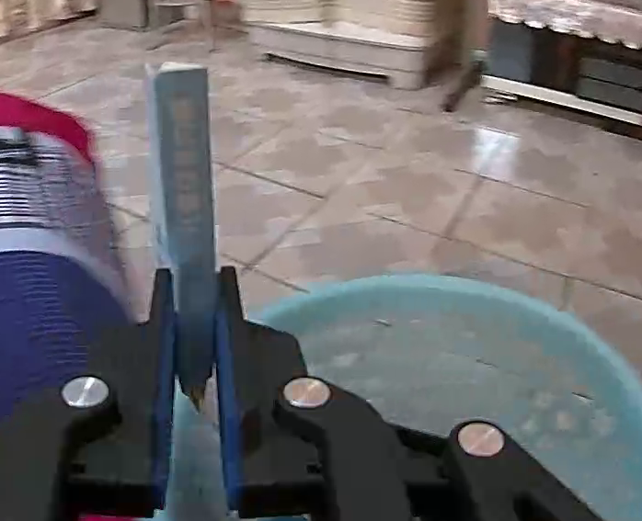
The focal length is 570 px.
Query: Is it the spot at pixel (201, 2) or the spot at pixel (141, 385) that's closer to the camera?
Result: It looks like the spot at pixel (141, 385) is nearer.
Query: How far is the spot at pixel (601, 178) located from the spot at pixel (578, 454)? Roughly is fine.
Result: My estimate is 1.3 metres.
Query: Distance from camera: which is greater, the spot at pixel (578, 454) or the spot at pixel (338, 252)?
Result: My answer is the spot at pixel (338, 252).
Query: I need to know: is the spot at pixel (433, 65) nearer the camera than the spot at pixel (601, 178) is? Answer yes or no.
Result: no
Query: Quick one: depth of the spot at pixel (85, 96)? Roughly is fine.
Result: The camera is 1.8 metres from the spot at pixel (85, 96).
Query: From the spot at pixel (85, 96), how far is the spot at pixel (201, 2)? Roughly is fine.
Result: About 0.9 metres, straight-line.
